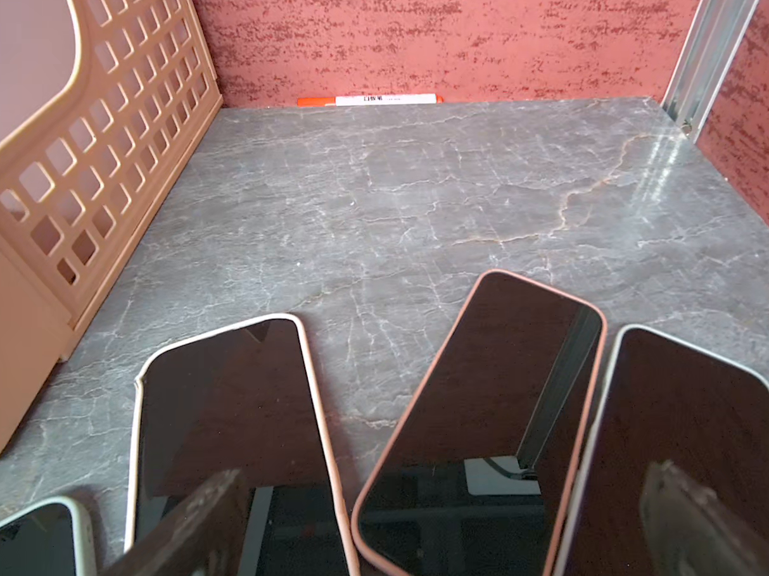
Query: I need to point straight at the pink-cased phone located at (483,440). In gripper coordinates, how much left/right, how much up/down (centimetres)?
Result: 1.8 centimeters right, 6.1 centimeters down.
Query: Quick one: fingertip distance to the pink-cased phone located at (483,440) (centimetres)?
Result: 9.3 centimeters.
